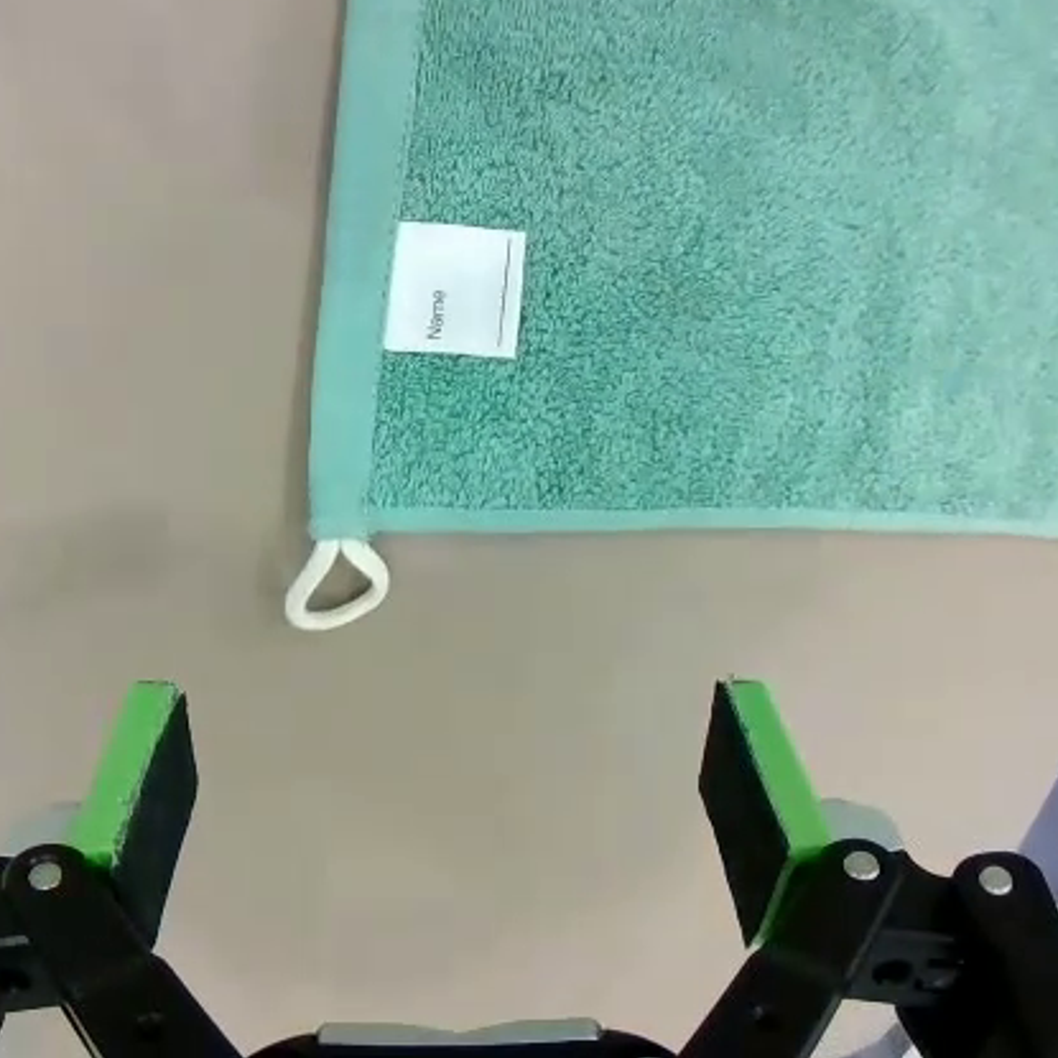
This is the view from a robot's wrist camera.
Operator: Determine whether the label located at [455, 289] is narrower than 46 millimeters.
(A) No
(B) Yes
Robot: B
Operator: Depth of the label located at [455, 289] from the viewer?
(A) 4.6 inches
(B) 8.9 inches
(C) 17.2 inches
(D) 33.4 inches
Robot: B
